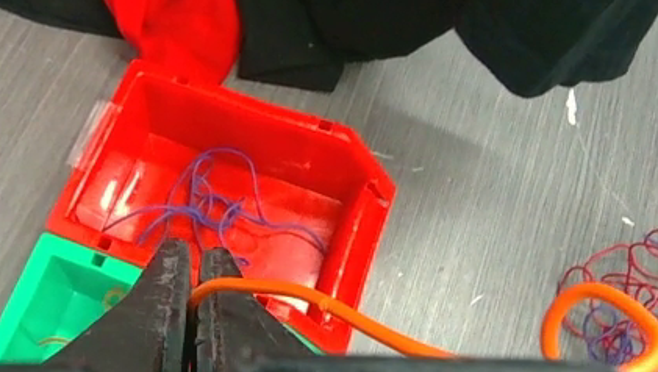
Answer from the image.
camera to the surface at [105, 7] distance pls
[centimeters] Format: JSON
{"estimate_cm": 48.3}
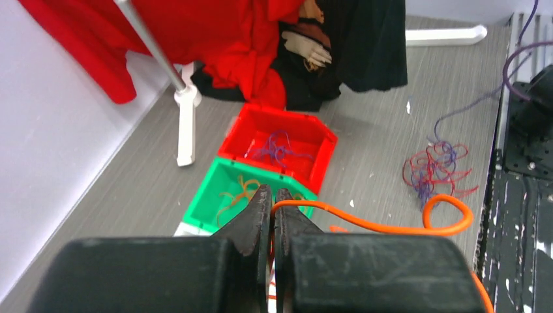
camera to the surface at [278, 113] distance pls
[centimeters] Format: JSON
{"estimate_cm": 50.8}
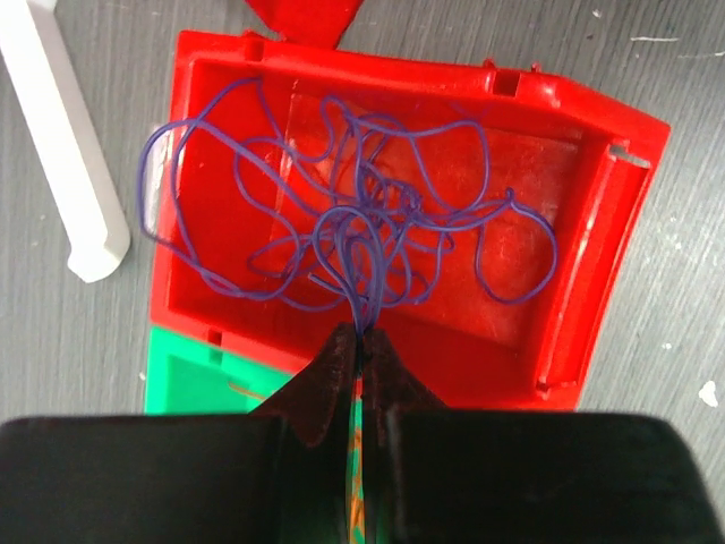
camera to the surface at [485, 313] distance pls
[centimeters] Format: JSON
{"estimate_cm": 23.7}
